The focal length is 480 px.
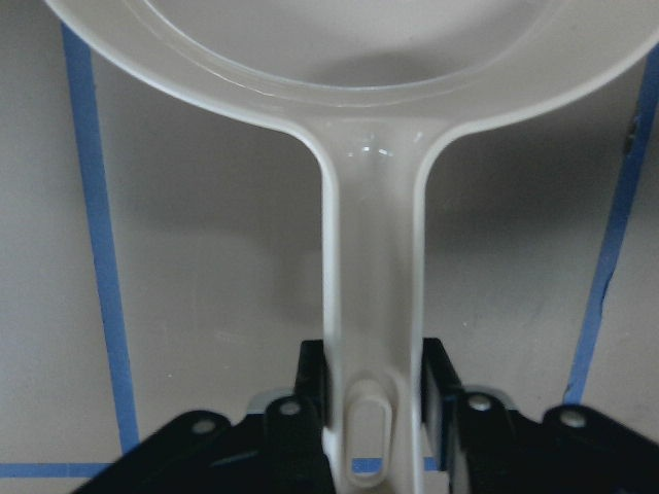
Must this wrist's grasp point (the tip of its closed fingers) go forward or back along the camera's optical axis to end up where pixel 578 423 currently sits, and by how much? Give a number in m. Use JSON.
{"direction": "back", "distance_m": 0.059}

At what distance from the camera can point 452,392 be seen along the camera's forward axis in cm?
11.8

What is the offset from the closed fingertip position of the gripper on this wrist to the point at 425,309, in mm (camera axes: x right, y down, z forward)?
(32, -7, 78)

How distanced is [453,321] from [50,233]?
192 millimetres

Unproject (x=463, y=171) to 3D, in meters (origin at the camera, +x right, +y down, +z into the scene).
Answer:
(0.056, -0.033, 0.215)

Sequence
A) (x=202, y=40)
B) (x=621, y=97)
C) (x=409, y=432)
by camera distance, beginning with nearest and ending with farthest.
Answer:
(x=409, y=432)
(x=202, y=40)
(x=621, y=97)

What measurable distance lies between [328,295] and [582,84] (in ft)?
0.344

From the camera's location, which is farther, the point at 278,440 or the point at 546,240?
the point at 546,240

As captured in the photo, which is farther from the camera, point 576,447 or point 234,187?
point 234,187

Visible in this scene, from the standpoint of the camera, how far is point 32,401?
0.241 metres

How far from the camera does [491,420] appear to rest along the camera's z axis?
0.103 meters

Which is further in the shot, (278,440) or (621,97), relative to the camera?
(621,97)

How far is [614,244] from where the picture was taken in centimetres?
23.2

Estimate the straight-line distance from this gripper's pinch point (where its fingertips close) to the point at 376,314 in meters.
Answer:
0.017

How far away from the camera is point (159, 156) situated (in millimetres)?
205

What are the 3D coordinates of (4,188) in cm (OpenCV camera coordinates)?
(-14.3, -2.4, 20.5)

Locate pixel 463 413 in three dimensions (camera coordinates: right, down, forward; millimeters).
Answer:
(28, 37, 106)

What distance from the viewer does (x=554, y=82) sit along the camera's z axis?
16.3 centimetres

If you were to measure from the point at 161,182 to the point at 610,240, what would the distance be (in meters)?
0.210

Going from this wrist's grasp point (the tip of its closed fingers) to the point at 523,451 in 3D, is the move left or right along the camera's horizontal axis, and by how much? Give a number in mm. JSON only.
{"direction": "right", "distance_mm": 24}

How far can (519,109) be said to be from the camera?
15.3 centimetres

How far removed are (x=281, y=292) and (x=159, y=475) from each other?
0.143 m

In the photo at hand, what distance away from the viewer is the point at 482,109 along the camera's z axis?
16.4 centimetres

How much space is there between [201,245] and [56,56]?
0.310 feet

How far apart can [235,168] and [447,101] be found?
9.3cm

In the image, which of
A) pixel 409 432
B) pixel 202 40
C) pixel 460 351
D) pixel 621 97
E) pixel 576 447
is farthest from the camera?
pixel 460 351

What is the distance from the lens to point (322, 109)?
17.1 cm
